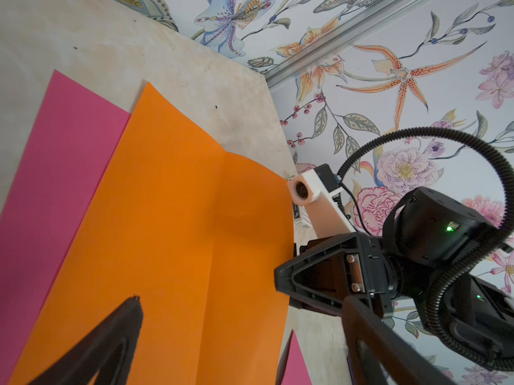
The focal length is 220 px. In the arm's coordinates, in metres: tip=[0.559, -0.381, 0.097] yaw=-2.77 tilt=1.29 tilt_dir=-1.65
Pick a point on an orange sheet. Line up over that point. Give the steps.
Orange sheet: pixel (184, 238)
Where the gripper would land: (136, 317)
Offset right in the picture ~ 0.027 m
Offset up in the picture ~ 0.056 m
Picture right, in the arm's axes = (cos(yaw), sin(yaw)) = (cos(-2.77), sin(-2.77)) = (-0.932, -0.363)
Picture up, in the arm's axes = (-sin(yaw), cos(yaw)) = (0.363, -0.932)
Move = offset right * picture right + offset up * picture up = 0.027 * (-0.932, -0.363) + 0.056 * (0.363, -0.932) = (-0.005, -0.062) m
Goal = tip + move = (0.559, -0.381) + (-0.005, -0.062) = (0.554, -0.443) m
Distance to move = sqrt((-0.005)**2 + (-0.062)**2) = 0.062 m
Lined up before the move (within 0.02 m)? 0.062 >= 0.02, so no
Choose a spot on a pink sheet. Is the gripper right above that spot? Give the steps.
Pink sheet: pixel (79, 126)
Where the gripper would land: (136, 317)
Offset right in the picture ~ -0.069 m
Offset up in the picture ~ 0.095 m
Picture right, in the arm's axes = (cos(yaw), sin(yaw)) = (cos(-2.77), sin(-2.77)) = (-0.932, -0.363)
Picture up, in the arm's axes = (-sin(yaw), cos(yaw)) = (0.363, -0.932)
Move = offset right * picture right + offset up * picture up = -0.069 * (-0.932, -0.363) + 0.095 * (0.363, -0.932) = (0.099, -0.063) m
Goal = tip + move = (0.559, -0.381) + (0.099, -0.063) = (0.658, -0.444) m
Distance to move = sqrt(0.099**2 + (-0.063)**2) = 0.117 m
Lined up (within 0.02 m)? 0.117 >= 0.02, so no
